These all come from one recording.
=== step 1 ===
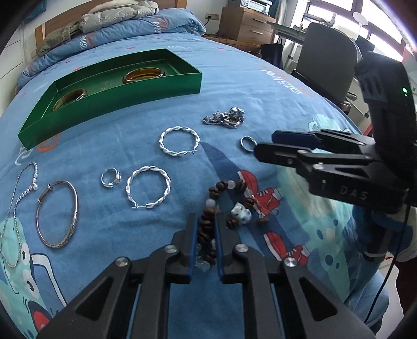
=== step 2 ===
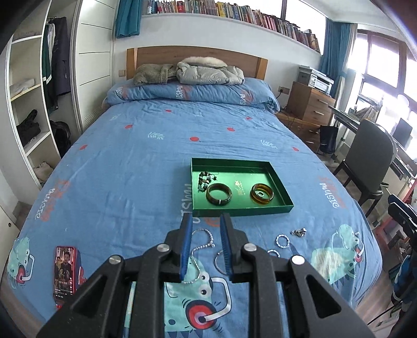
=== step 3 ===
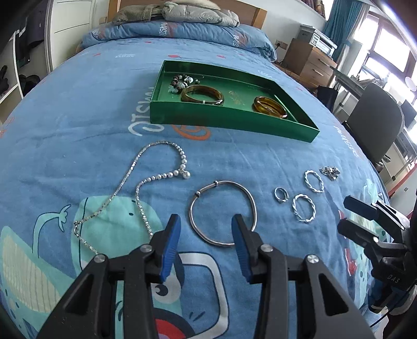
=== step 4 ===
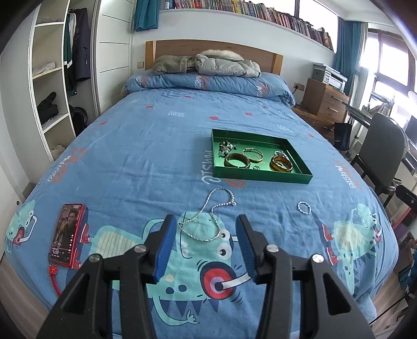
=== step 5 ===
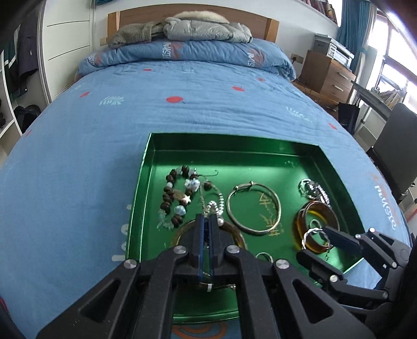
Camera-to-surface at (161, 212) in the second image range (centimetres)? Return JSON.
{"result_cm": 39.8}
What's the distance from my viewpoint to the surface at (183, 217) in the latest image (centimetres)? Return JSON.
{"result_cm": 16.8}
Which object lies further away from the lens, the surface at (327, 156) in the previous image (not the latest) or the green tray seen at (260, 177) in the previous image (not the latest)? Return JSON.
{"result": "surface at (327, 156) in the previous image (not the latest)"}
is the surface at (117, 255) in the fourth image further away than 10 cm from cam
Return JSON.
{"result": true}
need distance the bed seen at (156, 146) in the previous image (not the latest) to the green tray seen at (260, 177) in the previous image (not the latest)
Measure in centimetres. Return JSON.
{"result_cm": 33.2}
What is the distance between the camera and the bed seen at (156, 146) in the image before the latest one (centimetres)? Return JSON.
{"result_cm": 49.2}
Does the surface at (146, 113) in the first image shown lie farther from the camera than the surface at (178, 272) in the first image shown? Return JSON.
{"result": true}
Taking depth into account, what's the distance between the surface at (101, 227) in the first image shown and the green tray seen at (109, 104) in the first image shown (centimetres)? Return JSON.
{"result_cm": 15.4}
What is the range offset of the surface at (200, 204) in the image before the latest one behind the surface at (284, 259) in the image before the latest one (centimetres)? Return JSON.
{"result_cm": 27.1}
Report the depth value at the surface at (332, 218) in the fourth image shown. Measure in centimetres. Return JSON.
{"result_cm": 31.9}
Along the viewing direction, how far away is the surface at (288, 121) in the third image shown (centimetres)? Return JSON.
{"result_cm": 22.3}
